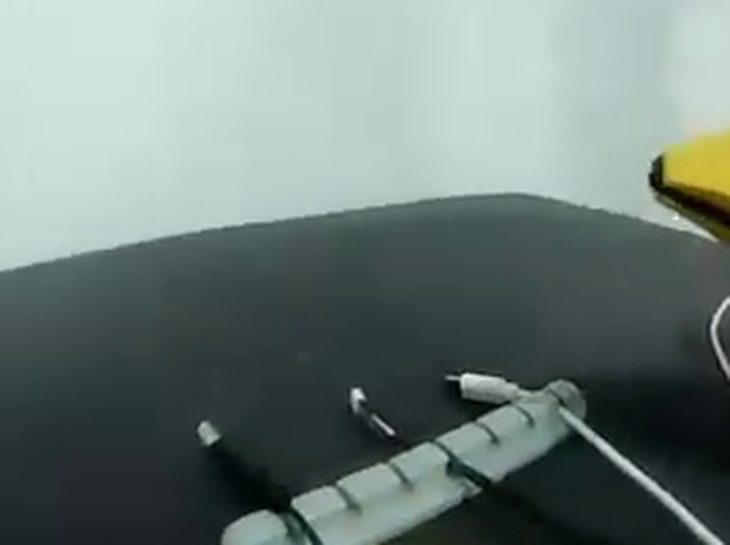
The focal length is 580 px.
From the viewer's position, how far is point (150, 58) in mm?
380

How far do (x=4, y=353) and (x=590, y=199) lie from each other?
65.3 cm

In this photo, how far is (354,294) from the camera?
0.997ft

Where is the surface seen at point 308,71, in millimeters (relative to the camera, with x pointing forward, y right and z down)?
(450, -45, -165)

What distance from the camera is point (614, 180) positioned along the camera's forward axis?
70.2 cm

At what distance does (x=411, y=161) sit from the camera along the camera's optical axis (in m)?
0.530

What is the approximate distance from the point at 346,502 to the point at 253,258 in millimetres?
251

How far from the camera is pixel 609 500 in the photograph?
0.478 ft

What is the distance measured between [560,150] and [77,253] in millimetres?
517

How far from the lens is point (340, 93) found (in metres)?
0.471

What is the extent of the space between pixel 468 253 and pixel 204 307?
0.180m

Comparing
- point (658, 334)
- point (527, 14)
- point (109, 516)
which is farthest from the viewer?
point (527, 14)

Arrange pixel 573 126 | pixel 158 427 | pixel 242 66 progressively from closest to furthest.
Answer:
pixel 158 427 → pixel 242 66 → pixel 573 126

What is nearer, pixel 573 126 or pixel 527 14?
pixel 527 14

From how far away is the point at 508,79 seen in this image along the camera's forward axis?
562 millimetres

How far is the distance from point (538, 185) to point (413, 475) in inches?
21.13

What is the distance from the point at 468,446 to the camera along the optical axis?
15.9 cm

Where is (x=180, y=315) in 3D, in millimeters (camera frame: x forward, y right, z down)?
(273, -91, 21)

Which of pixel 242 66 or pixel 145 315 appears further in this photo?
pixel 242 66

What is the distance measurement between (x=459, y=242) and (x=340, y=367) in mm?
208

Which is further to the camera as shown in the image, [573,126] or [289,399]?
[573,126]

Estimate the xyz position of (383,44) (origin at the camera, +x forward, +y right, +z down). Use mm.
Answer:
(478, 18, -200)

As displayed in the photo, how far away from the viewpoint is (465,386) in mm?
200
